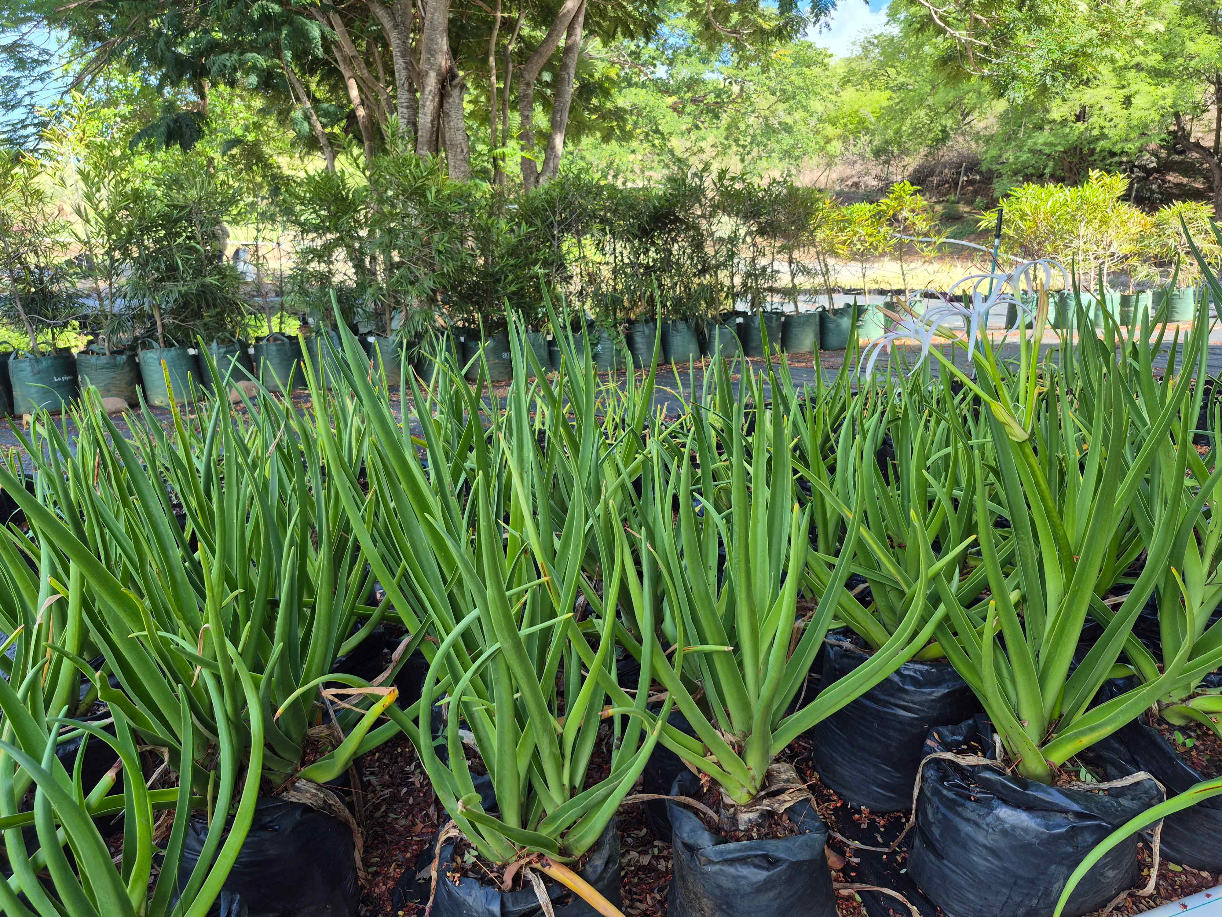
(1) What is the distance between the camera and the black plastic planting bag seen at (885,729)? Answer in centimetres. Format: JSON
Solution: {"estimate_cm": 117}
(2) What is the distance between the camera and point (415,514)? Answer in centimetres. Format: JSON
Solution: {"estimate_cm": 97}
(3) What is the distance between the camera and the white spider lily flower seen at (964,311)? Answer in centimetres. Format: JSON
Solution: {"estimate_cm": 89}
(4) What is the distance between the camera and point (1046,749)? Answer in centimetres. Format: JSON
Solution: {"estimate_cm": 100}
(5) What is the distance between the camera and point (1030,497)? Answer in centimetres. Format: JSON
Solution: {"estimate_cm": 92}
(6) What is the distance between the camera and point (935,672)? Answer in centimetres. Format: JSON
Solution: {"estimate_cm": 116}
